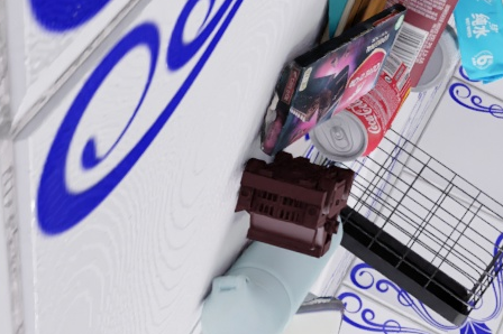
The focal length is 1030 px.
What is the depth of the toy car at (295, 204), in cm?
74.6
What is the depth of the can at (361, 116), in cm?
86.5
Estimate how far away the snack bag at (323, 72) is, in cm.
72.0
